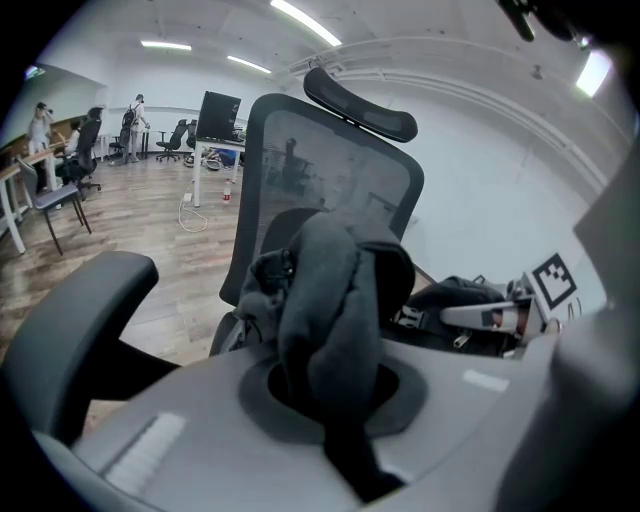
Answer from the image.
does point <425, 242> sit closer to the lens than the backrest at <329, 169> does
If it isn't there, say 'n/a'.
No.
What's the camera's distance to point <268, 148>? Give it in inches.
The range from the camera to point <268, 148> is 10.9 inches.
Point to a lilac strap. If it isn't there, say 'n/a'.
n/a
